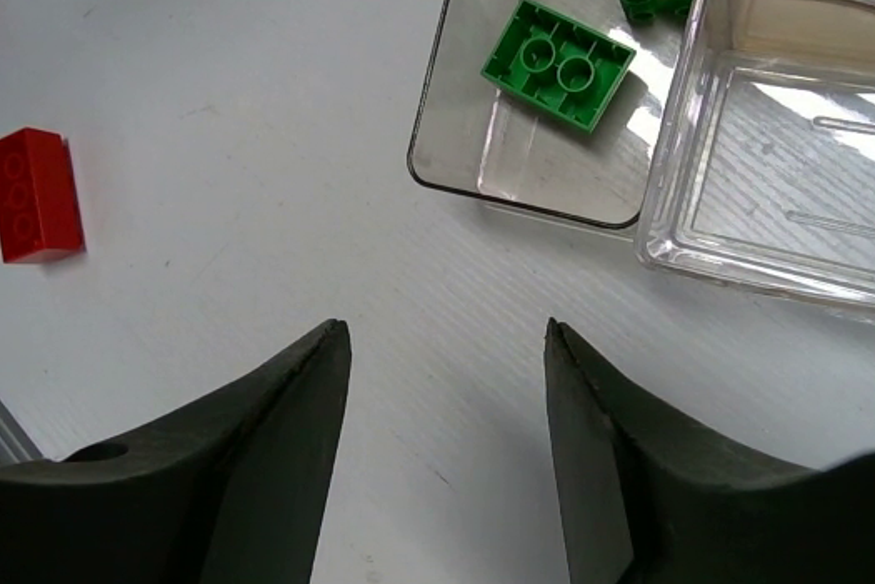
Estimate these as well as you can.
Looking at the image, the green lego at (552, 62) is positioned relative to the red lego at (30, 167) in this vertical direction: up.
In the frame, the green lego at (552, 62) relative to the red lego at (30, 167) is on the right.
